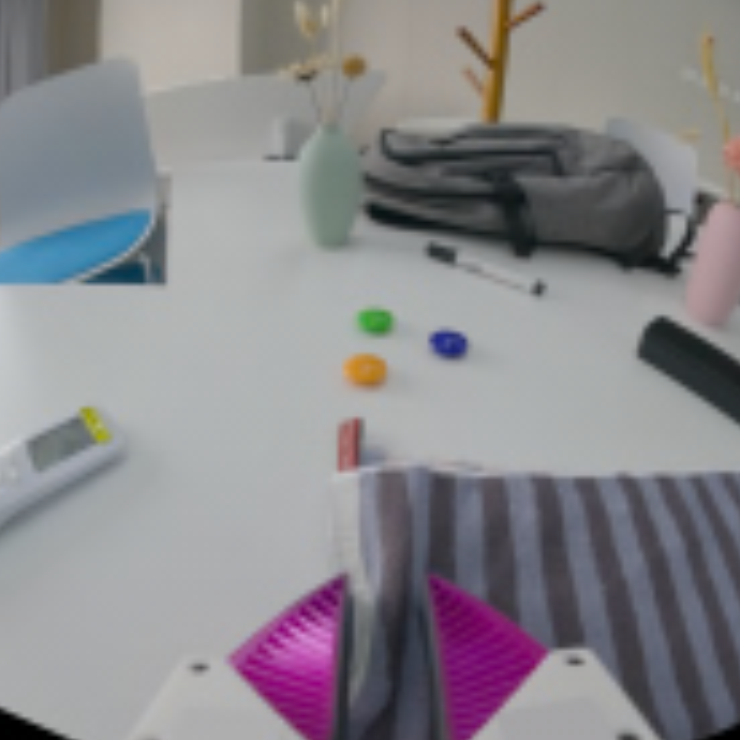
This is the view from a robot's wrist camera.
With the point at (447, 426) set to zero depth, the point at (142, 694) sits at -15.0 cm.
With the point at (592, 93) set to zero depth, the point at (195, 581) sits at -184.9 cm.
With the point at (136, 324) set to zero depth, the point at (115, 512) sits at -16.3 cm.
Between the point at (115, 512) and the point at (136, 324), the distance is 21.4 cm.
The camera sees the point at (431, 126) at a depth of 189.2 cm.
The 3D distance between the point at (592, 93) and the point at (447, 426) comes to 263.7 cm.
